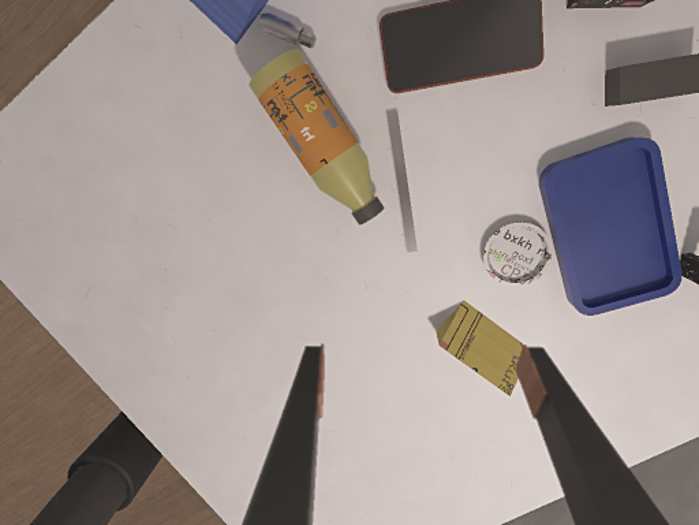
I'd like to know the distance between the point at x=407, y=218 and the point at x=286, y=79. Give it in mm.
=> Approx. 175 millimeters.
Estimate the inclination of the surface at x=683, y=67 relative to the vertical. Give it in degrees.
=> Approx. 90 deg.
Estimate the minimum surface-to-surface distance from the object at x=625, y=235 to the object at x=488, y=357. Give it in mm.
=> Approx. 64 millimeters.
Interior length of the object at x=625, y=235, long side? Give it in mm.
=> Approx. 142 millimeters.
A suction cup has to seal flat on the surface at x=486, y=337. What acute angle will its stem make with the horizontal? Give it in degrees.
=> Approx. 55 deg.
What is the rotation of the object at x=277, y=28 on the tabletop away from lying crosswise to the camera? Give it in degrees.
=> Approx. 22 deg.
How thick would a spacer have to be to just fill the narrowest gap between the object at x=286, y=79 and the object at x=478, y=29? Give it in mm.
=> Approx. 52 millimeters.
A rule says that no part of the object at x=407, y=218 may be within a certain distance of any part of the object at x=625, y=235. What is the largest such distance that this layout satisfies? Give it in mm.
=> Approx. 125 millimeters.
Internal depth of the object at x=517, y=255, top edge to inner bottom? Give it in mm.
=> Approx. 8 millimeters.
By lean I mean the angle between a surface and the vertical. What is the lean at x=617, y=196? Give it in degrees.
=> Approx. 90 deg.
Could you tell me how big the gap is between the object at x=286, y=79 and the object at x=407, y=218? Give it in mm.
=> Approx. 23 millimeters.
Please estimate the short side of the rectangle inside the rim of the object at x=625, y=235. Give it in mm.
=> Approx. 86 millimeters.
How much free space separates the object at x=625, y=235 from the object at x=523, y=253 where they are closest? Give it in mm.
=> Approx. 5 millimeters.
